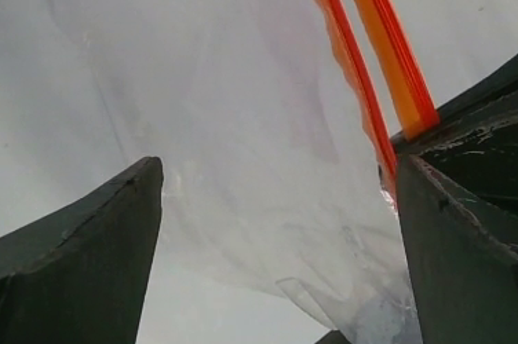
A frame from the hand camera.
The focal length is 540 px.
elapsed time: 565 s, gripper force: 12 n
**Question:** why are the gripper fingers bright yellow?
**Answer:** they aren't yellow, they're dark grey or black.

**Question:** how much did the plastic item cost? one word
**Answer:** unknown

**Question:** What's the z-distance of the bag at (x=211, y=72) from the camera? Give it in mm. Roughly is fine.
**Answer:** 400 millimetres

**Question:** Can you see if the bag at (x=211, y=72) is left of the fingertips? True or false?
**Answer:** true

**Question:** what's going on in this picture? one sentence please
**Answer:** a gripper's dark fingers are around a clear plastic bag with an orange and red strip along it, against a pale surface.

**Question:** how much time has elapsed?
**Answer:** 565 s have elapsed.

